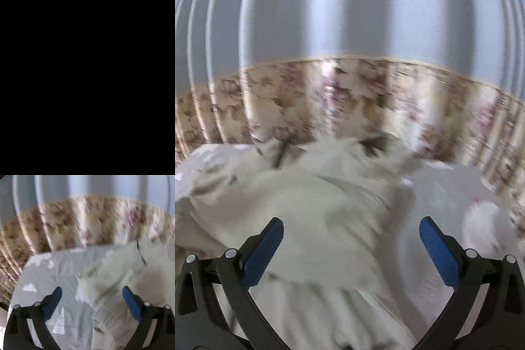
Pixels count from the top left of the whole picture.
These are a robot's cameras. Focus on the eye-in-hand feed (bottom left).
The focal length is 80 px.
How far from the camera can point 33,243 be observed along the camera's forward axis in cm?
38.5

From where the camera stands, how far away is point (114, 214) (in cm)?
39.6

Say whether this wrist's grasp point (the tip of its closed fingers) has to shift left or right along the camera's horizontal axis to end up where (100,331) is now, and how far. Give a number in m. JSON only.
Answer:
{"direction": "right", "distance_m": 0.022}

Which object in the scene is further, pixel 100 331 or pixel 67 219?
pixel 67 219

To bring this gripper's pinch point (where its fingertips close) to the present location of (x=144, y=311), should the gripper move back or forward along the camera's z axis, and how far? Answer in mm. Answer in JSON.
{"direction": "back", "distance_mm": 72}

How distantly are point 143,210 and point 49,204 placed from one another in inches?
21.78

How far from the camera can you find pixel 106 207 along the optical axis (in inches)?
14.64

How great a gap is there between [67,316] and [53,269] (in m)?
0.200

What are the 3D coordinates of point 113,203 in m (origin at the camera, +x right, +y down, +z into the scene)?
(0.136, -0.320, 0.350)

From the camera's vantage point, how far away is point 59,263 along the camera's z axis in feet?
1.141

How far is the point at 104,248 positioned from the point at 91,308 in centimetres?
28.7

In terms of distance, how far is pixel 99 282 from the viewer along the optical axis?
0.716 feet

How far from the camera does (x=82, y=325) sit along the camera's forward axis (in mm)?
167

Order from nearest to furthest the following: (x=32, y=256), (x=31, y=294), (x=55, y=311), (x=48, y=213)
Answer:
(x=55, y=311)
(x=31, y=294)
(x=48, y=213)
(x=32, y=256)

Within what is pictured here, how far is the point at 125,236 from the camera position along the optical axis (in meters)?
0.442

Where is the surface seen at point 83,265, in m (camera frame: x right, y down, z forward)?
(-0.018, 0.013, 0.323)

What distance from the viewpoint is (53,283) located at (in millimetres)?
271

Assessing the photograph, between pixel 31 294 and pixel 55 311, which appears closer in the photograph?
pixel 55 311

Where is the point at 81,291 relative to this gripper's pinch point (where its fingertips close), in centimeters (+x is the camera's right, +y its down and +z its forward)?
(-2.7, 5.2, 11.6)

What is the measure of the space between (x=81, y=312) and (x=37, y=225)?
1.566ft

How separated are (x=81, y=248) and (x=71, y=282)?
19.5 cm

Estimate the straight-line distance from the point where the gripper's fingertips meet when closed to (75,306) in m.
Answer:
0.126

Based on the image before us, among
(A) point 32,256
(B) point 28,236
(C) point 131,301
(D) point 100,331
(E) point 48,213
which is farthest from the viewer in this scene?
(A) point 32,256

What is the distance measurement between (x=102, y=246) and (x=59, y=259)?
221mm

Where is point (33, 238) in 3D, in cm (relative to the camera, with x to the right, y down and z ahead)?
(-30.2, -13.3, 37.4)

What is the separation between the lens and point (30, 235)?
352 mm

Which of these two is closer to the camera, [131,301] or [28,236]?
[131,301]
